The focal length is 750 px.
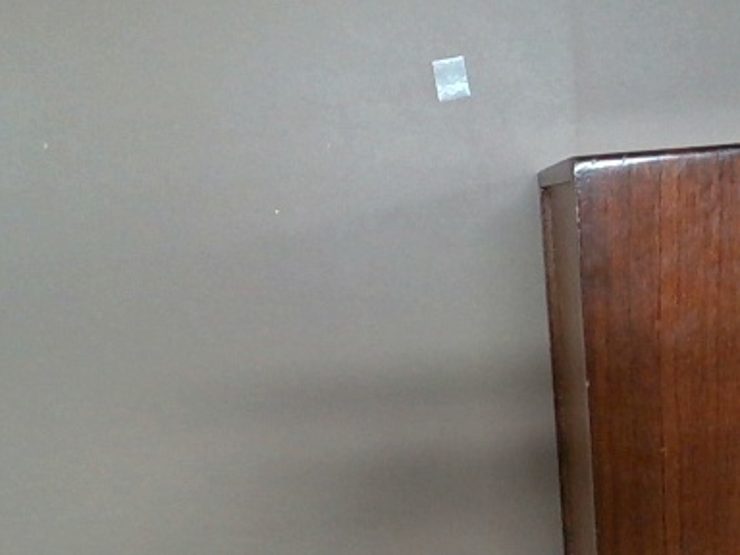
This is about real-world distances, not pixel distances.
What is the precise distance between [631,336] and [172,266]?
37.5cm

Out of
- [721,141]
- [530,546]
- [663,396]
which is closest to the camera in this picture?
[663,396]

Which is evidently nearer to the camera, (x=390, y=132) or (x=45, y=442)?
(x=390, y=132)

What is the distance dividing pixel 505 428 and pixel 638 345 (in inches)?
9.36

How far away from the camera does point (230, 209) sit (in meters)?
0.595

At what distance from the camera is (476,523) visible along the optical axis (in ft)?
1.929

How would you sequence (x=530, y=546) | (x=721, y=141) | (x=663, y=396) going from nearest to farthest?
(x=663, y=396)
(x=721, y=141)
(x=530, y=546)

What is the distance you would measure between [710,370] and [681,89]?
0.273 meters

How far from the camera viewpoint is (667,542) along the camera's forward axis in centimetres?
36.6

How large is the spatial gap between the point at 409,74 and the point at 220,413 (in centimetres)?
30.3

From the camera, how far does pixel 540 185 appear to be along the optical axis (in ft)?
1.815

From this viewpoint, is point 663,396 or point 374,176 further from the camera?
point 374,176

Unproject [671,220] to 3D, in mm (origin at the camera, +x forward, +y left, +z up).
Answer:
(352, -148, 28)

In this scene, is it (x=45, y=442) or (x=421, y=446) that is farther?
(x=45, y=442)

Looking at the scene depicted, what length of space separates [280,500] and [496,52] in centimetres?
38.8

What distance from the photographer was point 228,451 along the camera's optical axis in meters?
0.611

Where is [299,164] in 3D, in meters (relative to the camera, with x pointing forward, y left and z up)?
(0.585, 0.052, 0.085)

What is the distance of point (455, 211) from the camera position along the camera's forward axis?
22.51 inches

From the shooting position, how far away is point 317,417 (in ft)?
1.965

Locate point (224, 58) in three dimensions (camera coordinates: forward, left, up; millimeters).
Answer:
(586, 107, 164)

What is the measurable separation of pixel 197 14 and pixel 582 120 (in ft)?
0.982

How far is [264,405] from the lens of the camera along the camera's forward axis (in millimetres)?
604

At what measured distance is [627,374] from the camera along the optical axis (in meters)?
0.361
